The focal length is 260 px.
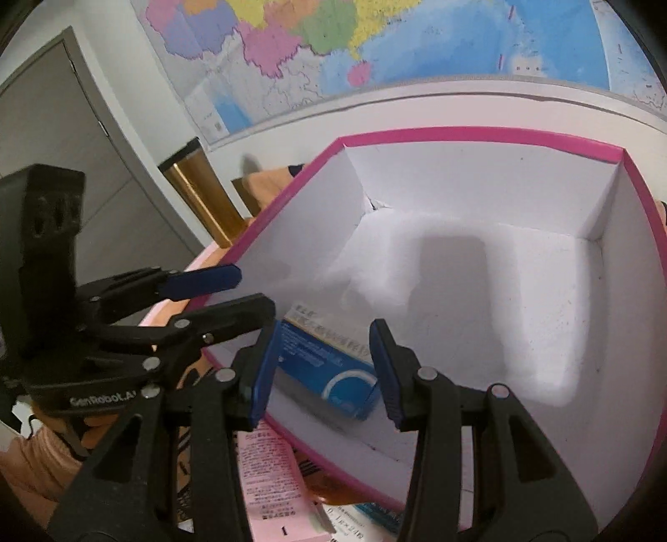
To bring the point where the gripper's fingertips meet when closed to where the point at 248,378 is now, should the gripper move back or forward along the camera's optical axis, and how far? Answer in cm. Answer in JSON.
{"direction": "back", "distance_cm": 5.3}

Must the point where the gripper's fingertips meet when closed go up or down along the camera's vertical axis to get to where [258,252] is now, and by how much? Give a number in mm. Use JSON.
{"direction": "up", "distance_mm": 45}

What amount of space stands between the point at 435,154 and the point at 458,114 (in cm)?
6.4

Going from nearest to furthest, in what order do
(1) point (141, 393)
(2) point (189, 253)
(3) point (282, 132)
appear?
(1) point (141, 393) < (3) point (282, 132) < (2) point (189, 253)

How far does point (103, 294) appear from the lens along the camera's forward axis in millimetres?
114

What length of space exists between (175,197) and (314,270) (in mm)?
1231

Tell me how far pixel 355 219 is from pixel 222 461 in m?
0.28

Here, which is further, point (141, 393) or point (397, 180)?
point (397, 180)

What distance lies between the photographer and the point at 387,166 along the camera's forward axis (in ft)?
0.82

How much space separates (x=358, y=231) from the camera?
301mm

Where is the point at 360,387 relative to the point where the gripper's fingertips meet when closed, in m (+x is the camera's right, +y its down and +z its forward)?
(0.024, 0.048, 0.029)

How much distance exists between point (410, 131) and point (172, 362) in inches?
9.50

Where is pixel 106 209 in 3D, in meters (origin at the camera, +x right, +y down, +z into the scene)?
(-1.087, -0.260, 0.919)

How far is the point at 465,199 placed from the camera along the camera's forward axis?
0.728ft

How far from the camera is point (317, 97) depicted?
0.30 meters

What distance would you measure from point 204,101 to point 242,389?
23.07 inches

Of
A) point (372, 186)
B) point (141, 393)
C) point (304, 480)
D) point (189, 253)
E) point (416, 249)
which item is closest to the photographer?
point (141, 393)

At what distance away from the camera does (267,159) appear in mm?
478

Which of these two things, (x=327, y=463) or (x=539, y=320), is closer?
(x=327, y=463)

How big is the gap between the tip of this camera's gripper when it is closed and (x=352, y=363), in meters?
0.06

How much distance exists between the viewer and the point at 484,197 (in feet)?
0.67

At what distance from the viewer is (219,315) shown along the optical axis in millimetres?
111

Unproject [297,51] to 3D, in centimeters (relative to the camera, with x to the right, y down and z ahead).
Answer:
(-3.4, -27.1, 24.6)

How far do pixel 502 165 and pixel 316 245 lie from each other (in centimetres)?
19.6

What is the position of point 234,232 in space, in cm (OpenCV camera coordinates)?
(-16.1, -5.2, 44.1)

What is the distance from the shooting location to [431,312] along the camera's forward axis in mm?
196

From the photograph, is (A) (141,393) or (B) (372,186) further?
(B) (372,186)
